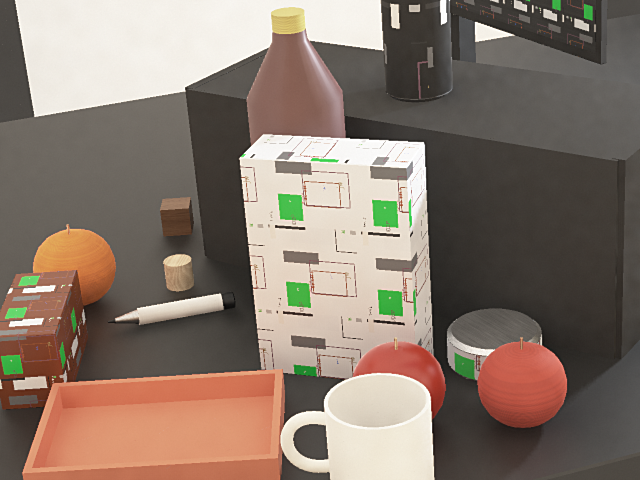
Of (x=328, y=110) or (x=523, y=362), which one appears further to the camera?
(x=328, y=110)

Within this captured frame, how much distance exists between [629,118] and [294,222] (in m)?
0.324

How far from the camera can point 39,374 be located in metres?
1.247

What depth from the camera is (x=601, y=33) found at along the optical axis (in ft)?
5.039

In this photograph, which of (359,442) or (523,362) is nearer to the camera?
(359,442)

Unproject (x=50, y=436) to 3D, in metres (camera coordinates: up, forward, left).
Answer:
(-0.168, 1.197, 0.230)

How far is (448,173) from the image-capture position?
129.1cm

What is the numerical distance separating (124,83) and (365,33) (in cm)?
68.1

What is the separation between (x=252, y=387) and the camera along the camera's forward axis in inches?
48.89

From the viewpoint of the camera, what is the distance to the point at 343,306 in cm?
123.3

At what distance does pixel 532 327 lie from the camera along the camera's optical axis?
125.8cm

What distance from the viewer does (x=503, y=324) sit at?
1.267 meters

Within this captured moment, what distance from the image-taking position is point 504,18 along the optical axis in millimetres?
1680

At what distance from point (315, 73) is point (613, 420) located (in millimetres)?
397

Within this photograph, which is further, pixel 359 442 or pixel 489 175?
pixel 489 175

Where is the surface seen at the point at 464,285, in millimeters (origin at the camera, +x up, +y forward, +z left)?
(-43, 1331, -137)

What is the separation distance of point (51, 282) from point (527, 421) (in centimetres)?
47.1
